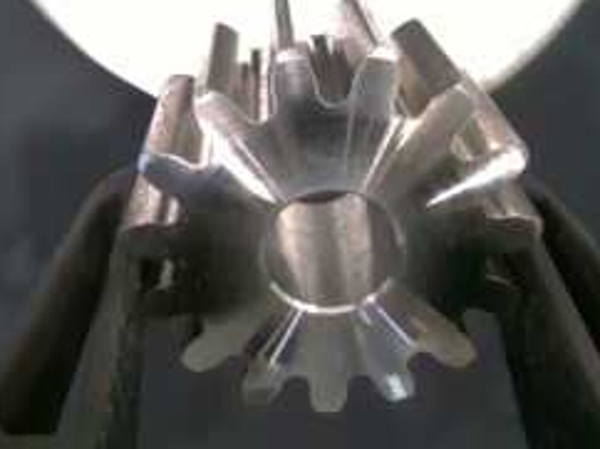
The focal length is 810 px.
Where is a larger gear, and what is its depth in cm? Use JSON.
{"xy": [281, 231], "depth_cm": 10.5}
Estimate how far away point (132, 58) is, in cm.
18.7
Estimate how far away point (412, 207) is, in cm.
9.7
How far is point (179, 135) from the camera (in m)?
0.098
